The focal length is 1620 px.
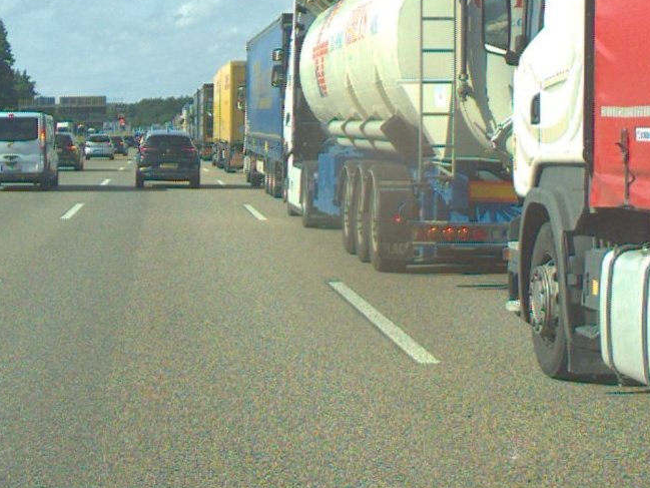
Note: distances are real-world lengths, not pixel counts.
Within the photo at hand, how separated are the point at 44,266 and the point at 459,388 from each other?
375 inches

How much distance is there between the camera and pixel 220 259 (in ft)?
65.0

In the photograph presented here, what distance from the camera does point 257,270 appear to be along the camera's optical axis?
60.1 ft

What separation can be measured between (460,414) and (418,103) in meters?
8.01

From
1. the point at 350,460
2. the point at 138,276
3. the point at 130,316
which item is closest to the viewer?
the point at 350,460

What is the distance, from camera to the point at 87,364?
10.7 m

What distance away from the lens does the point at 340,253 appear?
2093 cm

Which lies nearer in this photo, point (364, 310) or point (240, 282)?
point (364, 310)

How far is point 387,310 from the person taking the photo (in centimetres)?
1430

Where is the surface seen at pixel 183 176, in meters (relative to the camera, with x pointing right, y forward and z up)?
(-3.81, 43.40, 1.72)

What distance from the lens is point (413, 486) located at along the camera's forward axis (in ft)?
23.4

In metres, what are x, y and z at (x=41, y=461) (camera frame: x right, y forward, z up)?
(-1.33, 7.60, -0.97)

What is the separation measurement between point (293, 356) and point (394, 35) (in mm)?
6594

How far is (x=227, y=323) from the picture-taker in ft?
43.3

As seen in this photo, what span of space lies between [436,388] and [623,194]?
6.39 ft

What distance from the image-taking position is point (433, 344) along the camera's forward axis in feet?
39.5

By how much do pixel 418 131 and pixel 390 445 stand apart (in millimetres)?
10103

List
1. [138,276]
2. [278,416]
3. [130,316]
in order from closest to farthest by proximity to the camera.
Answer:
[278,416] → [130,316] → [138,276]

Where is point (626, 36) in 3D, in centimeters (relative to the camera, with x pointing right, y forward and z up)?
(158, 862, 104)

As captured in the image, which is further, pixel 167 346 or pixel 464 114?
pixel 464 114

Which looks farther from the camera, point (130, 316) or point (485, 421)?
point (130, 316)

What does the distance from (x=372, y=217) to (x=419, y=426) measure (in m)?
10.6

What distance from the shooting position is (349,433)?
8475 millimetres
